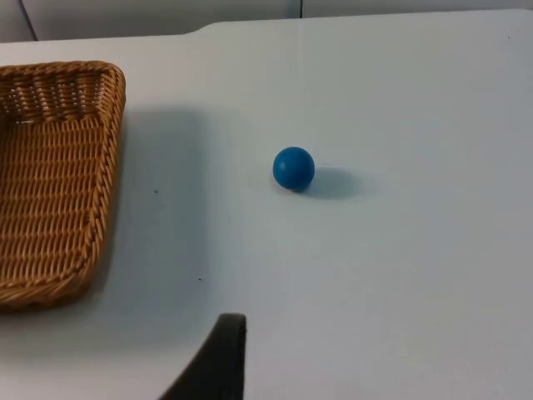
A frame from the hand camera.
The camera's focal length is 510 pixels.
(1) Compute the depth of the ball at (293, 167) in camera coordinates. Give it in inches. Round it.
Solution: 19 in
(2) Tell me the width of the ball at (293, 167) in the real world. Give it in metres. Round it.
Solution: 0.04 m
